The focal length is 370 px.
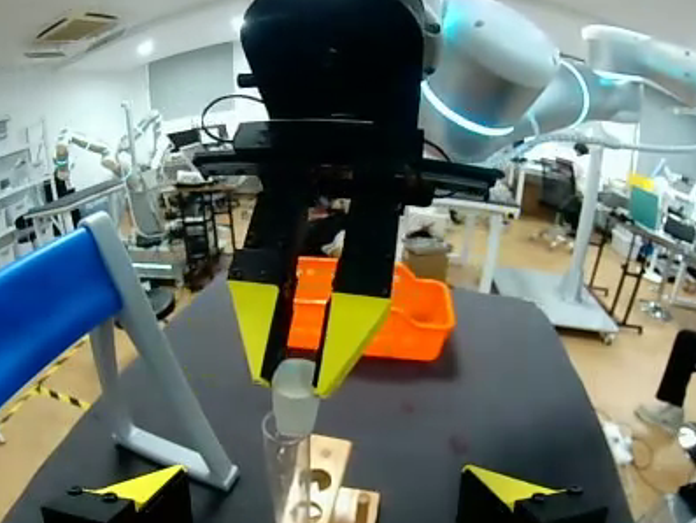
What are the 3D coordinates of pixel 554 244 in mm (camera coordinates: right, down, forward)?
(2266, -279, 3663)

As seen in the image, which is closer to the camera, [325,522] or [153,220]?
[325,522]

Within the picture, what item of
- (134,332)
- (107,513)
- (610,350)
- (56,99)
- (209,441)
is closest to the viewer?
(107,513)

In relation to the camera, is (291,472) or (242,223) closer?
(291,472)

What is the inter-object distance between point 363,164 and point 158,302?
161.1 centimetres

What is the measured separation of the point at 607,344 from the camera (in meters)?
1.917

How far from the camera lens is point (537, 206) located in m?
4.649

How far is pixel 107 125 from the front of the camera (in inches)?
180.35

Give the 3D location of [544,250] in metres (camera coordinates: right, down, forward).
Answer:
(2.081, -0.205, 3.588)

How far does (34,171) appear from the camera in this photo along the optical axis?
10.953 ft

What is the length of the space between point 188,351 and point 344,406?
264 millimetres

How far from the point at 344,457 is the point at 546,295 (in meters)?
2.401

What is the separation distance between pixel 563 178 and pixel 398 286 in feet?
12.792

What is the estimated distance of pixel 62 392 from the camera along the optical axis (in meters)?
1.408

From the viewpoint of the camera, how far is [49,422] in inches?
47.20

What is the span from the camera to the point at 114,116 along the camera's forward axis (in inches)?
184.97

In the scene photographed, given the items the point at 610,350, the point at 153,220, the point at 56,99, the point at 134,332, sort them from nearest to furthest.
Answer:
the point at 134,332 → the point at 610,350 → the point at 153,220 → the point at 56,99

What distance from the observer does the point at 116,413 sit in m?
0.319

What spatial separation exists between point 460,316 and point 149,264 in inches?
96.28

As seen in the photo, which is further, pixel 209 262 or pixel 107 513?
pixel 209 262

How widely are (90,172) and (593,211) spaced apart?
5.719 metres

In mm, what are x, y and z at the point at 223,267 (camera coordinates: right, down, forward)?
(-954, 28, 2769)

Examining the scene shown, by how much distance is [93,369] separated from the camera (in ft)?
5.259
